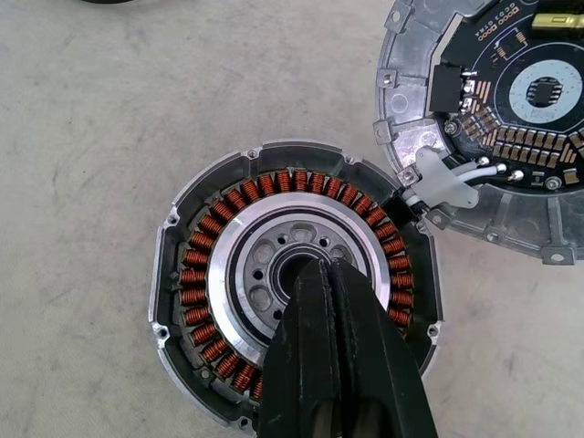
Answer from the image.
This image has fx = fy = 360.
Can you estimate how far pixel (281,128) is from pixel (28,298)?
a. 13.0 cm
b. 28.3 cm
a.
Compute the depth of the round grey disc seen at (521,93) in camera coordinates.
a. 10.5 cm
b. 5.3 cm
a.
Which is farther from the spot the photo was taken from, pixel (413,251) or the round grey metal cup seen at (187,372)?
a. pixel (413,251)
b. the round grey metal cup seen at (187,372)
a.
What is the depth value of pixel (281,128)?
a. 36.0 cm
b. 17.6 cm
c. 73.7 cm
b.
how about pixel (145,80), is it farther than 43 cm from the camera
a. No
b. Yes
a.
